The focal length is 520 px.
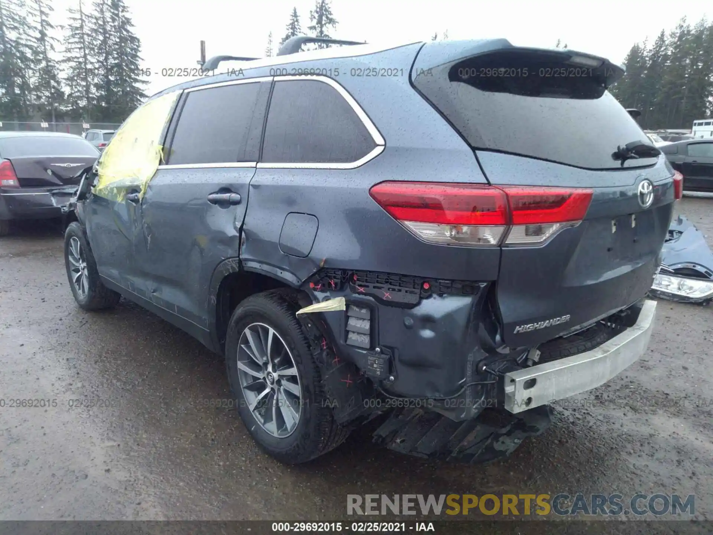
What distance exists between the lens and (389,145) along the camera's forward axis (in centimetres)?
211

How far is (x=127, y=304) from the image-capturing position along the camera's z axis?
17.2 feet

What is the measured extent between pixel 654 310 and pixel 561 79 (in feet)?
4.46

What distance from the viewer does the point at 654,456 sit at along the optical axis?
9.18 feet

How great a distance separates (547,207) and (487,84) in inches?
23.6

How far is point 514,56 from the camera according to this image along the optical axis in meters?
2.14

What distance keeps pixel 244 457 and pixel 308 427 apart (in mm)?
579

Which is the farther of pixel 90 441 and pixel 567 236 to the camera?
pixel 90 441

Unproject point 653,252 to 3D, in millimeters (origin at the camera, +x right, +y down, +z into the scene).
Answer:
(1471, -76, 2557)

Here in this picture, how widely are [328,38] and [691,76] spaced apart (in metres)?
73.1

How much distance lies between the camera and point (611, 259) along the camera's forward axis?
226 cm

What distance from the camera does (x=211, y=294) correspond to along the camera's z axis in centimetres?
296

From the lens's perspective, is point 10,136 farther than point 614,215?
Yes

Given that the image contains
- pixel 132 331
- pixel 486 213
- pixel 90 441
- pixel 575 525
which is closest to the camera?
pixel 486 213

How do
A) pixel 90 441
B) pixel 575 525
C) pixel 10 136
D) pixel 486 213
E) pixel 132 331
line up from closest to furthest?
pixel 486 213, pixel 575 525, pixel 90 441, pixel 132 331, pixel 10 136

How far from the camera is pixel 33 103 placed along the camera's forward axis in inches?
1811

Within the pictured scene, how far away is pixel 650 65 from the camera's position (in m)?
67.7

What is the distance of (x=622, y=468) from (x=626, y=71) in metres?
2.18

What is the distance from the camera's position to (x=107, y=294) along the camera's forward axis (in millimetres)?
4750

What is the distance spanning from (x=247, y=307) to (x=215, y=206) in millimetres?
600

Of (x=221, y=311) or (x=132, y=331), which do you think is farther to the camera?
(x=132, y=331)

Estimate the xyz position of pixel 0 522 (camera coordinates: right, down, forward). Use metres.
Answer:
(-1.60, 1.15, 2.31)

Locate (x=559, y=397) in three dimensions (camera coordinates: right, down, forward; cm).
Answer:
(86, 55, 217)
